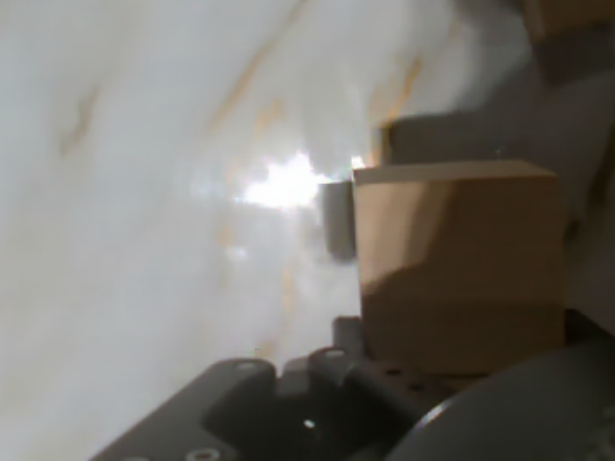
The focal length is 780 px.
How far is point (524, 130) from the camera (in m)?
0.315
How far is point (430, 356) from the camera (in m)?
0.191
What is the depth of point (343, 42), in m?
0.318
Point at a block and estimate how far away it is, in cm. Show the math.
Position in the image: (461, 219)
Opposite edges: (359, 275), (562, 265)
Span in the image = sqrt((562 - 359)^2 + (275 - 265)^2) = 203 px
Real span ≈ 4.8 cm
Distance = focal length * real span / span in the image = 780 * 4.8 / 203 = 18.4 cm
